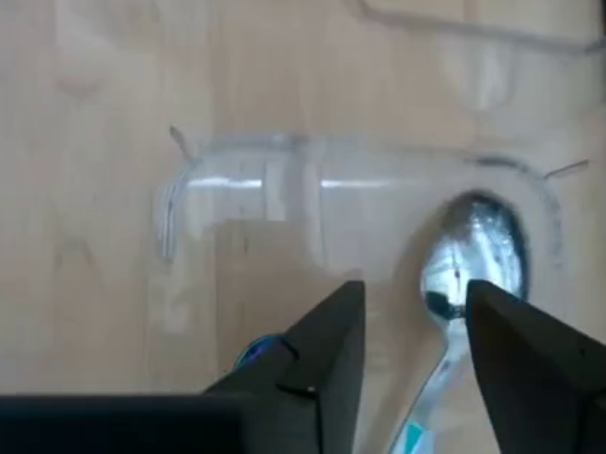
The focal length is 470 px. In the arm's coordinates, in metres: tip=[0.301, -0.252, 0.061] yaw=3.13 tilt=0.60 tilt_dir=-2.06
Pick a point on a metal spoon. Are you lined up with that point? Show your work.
Metal spoon: at (473, 262)
Where the gripper would land if it went straight down: (352, 297)
Offset right in the image ≈ 0.046 m
Offset up in the image ≈ 0.013 m
Image right, in the arm's axes = (cos(yaw), sin(yaw)) = (cos(3.13), sin(3.13)) = (-1.000, 0.012)
Image up, in the arm's axes = (-sin(yaw), cos(yaw)) = (-0.012, -1.000)
Move = offset right · image right + offset up · image up = 0.046 · (-1.000, 0.012) + 0.013 · (-0.012, -1.000) = (-0.046, -0.012) m
New position = tip + move = (0.301, -0.252) + (-0.046, -0.012) = (0.255, -0.264) m
Distance to move = √((-0.046)² + (-0.012)²) = 0.048 m
Lined up (within 0.02 m)? 0.048 ≥ 0.02, so no
